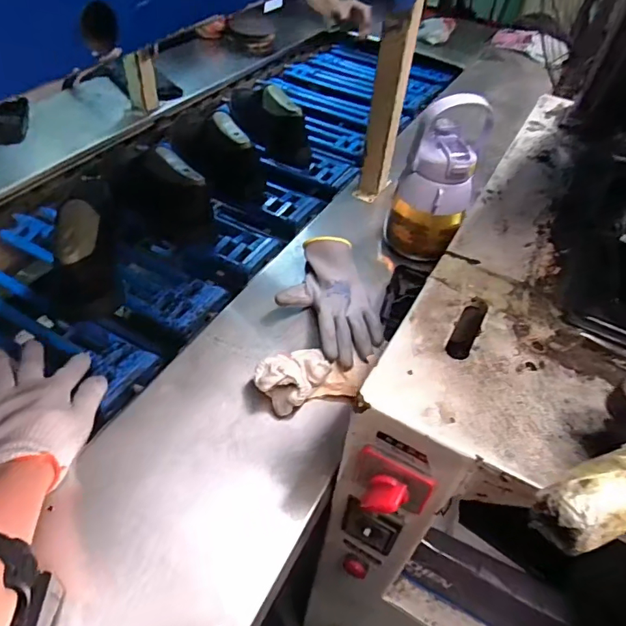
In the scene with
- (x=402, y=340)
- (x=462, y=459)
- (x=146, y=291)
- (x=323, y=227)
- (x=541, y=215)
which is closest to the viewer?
(x=462, y=459)

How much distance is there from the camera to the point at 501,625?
570 mm

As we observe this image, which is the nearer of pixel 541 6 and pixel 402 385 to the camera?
pixel 402 385

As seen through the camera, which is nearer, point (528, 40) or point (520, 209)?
point (520, 209)

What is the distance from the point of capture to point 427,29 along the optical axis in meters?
1.456

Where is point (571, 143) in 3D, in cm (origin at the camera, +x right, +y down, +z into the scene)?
(37.1, -24.4, 67.6)

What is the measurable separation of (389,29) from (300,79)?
0.725m

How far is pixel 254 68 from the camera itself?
1.255 m

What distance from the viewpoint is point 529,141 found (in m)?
0.682

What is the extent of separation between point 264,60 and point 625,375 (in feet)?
4.023

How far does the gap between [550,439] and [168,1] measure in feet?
1.322

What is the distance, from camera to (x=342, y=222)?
79.0cm

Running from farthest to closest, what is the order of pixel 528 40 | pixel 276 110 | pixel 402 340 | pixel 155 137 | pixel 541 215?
pixel 528 40, pixel 155 137, pixel 276 110, pixel 541 215, pixel 402 340

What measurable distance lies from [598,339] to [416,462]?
19.8cm

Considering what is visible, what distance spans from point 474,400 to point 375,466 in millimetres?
98

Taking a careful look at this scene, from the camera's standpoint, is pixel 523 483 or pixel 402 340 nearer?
pixel 523 483

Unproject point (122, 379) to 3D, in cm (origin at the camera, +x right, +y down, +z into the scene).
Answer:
(-22.7, 7.9, 56.0)

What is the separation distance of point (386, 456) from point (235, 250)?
1.511 ft

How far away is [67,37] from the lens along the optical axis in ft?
0.878

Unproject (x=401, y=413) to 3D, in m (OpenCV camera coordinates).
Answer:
(0.065, 0.074, 0.344)

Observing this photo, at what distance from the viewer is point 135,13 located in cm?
30.0

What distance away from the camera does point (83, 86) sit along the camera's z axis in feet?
3.396

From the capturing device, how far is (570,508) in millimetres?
227
